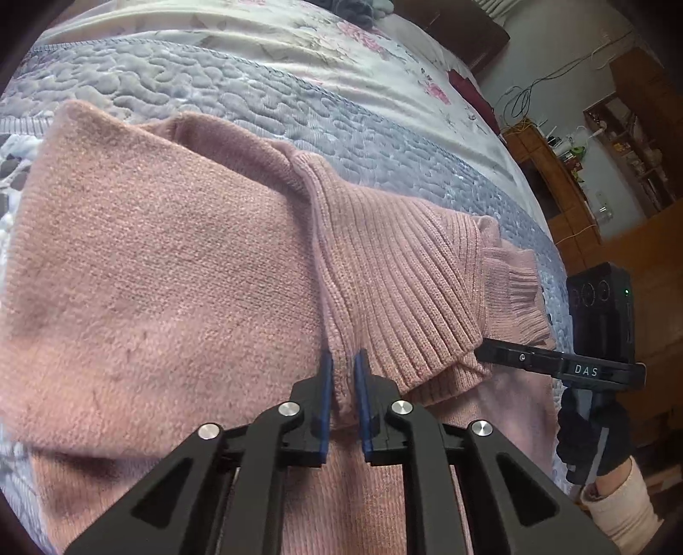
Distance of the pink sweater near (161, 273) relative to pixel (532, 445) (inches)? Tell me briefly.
I get 13.5in.
